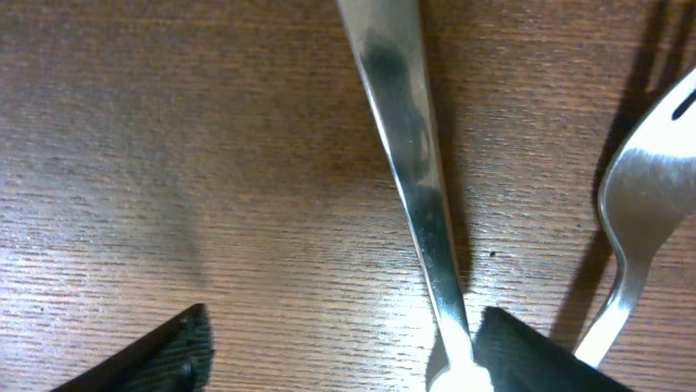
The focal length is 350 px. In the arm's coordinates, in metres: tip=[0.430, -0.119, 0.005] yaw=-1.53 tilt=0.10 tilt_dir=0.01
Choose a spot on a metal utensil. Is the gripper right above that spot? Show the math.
Metal utensil: pixel (648, 183)
Spot straight below the gripper: (344, 296)
Error right in the picture ≈ 0.078 m
Error up in the picture ≈ 0.038 m
Picture right, in the arm's axes = (cos(yaw), sin(yaw)) = (cos(-1.53), sin(-1.53)) = (0.041, -0.999)
Picture up, in the arm's axes = (-sin(yaw), cos(yaw)) = (0.999, 0.041)
Move = error right × picture right + error up × picture up = 0.078 × (0.041, -0.999) + 0.038 × (0.999, 0.041) = (0.041, -0.076) m
Goal = tip + move = (0.430, -0.119) + (0.041, -0.076) = (0.471, -0.195) m
Length of the move = √(0.041² + (-0.076)²) = 0.086 m
Lined up (within 0.02 m)? 0.086 ≥ 0.02, so no
